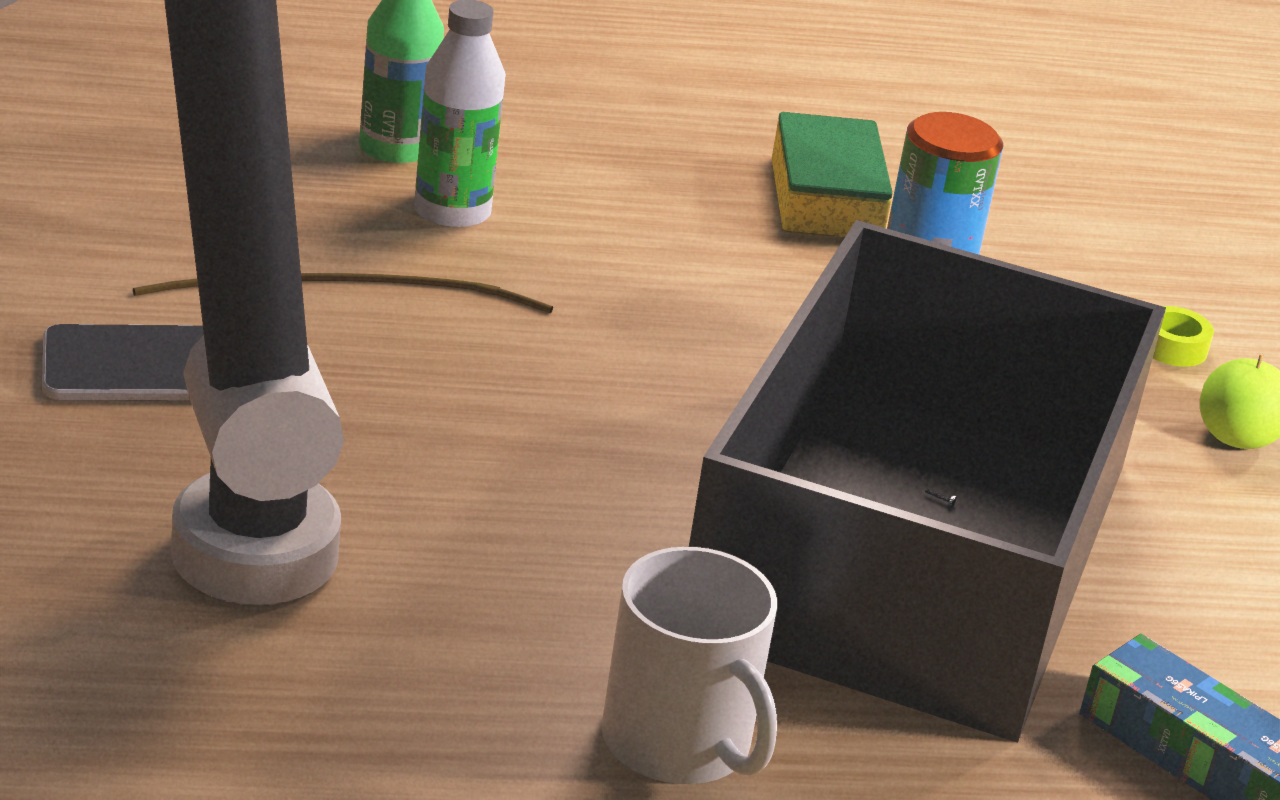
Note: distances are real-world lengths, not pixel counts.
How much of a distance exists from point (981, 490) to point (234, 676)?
1.618 feet

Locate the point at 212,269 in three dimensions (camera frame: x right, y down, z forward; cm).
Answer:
(-22.0, -6.7, 133.5)

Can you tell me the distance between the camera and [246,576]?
4.653 feet

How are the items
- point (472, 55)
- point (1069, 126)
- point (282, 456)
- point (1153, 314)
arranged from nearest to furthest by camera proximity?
point (282, 456), point (1153, 314), point (472, 55), point (1069, 126)

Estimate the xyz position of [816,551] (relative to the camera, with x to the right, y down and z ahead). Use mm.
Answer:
(95, 82, 1400)

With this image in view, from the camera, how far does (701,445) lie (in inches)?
63.80

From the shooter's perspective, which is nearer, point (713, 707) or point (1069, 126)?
point (713, 707)

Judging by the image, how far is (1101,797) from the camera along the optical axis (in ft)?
4.549

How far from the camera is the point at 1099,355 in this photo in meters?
1.618

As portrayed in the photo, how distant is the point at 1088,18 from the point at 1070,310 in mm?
702

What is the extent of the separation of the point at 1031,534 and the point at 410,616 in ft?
1.283

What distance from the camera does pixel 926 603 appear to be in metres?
1.392

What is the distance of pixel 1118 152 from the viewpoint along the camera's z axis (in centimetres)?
203.4

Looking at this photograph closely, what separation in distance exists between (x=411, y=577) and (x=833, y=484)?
28.2 cm

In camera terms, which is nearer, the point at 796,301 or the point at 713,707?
the point at 713,707

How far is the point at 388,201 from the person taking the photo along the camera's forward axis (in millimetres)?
1829

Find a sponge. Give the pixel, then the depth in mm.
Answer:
[829,174], 1858 mm

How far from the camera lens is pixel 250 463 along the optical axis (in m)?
1.384
